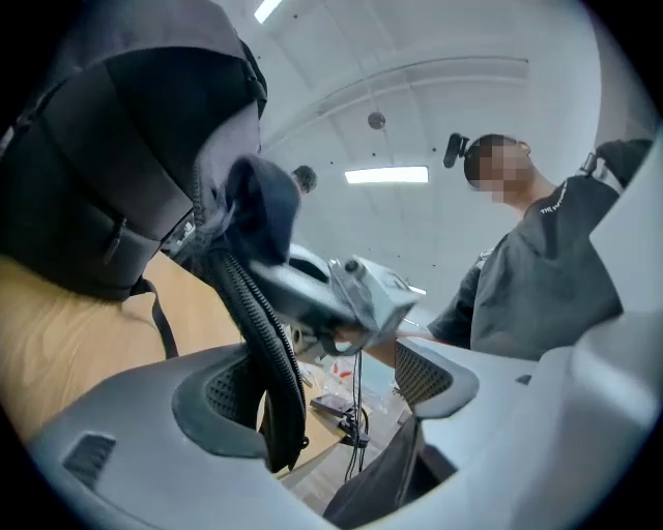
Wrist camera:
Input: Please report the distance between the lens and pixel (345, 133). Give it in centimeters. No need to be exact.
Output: 234cm
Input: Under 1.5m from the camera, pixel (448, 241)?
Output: no
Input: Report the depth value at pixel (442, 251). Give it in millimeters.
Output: 3379mm
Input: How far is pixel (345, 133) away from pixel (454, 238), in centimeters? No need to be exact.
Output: 309cm
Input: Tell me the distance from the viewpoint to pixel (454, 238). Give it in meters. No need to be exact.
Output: 2.91m
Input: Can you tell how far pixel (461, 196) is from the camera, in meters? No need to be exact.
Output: 2.14m
